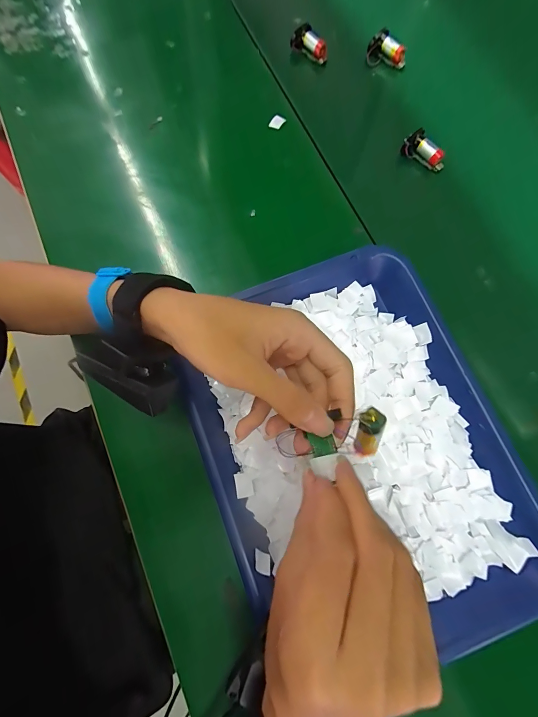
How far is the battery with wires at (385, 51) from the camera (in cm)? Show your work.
Opposite edges: (385, 28), (385, 64)
True size ≈ 4.6 cm
Size in pixels = 64 − 28 = 36 px
Focal length ≈ 310 px
Distance = focal length × true size / size in pixels = 310 × 4.6 / 36 = 39.6 cm
